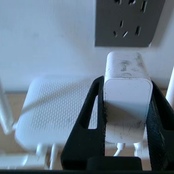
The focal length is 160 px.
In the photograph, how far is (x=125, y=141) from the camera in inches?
4.62

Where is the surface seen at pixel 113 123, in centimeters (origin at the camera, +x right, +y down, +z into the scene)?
(1.9, 2.6, 10.9)

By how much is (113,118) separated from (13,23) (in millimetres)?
198

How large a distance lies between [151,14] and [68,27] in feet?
0.385

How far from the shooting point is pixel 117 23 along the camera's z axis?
0.218 meters

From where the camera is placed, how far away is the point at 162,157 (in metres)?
0.068

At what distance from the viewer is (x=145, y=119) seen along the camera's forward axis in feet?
0.342

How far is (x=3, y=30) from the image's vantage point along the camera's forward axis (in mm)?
235

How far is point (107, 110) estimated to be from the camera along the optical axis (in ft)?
0.343

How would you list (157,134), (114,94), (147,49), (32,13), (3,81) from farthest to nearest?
1. (3,81)
2. (147,49)
3. (32,13)
4. (114,94)
5. (157,134)

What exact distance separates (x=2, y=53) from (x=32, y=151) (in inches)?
6.10

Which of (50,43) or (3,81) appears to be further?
(3,81)

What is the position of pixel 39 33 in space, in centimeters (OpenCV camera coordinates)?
(-6.6, -7.7, 23.7)

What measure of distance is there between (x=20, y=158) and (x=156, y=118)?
215 millimetres

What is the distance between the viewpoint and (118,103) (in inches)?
3.97

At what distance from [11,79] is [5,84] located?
0.018 m

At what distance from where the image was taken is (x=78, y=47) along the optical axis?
0.838ft

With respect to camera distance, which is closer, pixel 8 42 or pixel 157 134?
pixel 157 134

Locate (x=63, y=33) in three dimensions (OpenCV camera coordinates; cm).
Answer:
(-3.4, -7.8, 23.7)

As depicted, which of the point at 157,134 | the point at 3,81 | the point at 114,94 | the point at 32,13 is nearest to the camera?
the point at 157,134

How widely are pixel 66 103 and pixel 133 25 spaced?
0.159 metres

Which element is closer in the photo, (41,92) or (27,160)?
(27,160)

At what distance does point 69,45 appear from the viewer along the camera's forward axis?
0.824 ft
